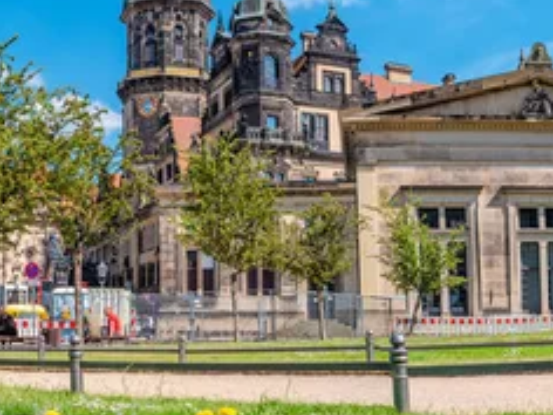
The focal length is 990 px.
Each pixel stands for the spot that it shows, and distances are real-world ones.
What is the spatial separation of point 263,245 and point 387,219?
17.6 ft

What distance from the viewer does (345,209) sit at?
159 ft

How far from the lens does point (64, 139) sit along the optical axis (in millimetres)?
33984

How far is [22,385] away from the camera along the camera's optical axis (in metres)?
17.3

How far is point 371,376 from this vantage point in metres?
19.9

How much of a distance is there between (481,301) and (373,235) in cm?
563

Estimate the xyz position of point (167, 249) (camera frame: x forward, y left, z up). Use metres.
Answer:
(60.73, 6.68, -2.59)

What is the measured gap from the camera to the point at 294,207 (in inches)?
2090

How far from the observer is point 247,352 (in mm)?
26806

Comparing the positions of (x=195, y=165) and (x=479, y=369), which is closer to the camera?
(x=479, y=369)

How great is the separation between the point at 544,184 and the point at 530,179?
2.28ft

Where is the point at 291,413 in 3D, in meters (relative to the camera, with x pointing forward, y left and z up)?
(11.87, -0.18, -2.47)

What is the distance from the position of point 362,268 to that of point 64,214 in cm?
1315

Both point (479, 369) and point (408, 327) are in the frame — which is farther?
point (408, 327)

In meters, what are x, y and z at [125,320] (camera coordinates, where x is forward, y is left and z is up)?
(45.89, 7.01, -5.22)

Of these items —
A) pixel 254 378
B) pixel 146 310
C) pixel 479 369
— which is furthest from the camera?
pixel 146 310

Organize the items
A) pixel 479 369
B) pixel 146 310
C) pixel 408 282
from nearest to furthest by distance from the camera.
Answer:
pixel 479 369 → pixel 408 282 → pixel 146 310

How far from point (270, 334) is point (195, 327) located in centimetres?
324

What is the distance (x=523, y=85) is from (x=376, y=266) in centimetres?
1076

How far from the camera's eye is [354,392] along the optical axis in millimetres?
16238

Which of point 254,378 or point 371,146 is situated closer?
point 254,378

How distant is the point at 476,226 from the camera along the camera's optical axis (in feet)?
143

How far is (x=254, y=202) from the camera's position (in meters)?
42.2
